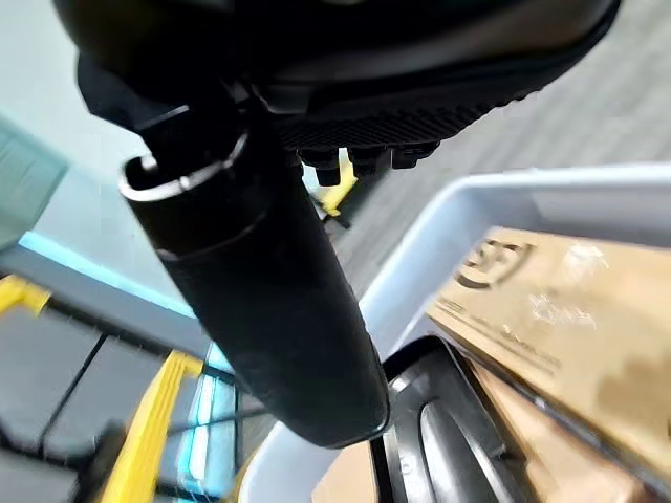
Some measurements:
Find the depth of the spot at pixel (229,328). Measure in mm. 63 mm
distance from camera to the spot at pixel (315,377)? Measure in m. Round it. 0.07 m
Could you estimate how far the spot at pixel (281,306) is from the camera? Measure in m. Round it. 0.06 m
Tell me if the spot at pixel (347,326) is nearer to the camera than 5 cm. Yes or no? no
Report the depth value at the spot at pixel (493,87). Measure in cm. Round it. 5 cm
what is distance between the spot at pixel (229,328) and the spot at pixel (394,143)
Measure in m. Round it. 0.06 m
